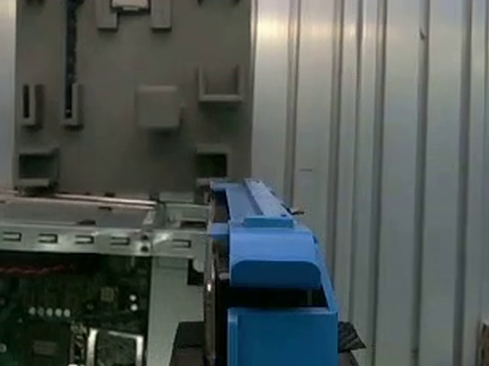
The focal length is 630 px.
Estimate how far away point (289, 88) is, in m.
0.574
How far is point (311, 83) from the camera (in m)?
0.573
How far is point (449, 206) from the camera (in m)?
0.573
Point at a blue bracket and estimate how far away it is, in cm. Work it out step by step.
Pixel: (281, 347)
Edge pixels: (228, 321), (336, 313)
Size in the image = √((336 − 228)² + (321 − 313)²) = 108 px
Actual size ≈ 2.1 cm
Depth = focal length × actual size ÷ size in the image = 630 × 2.1 ÷ 108 = 12.2 cm
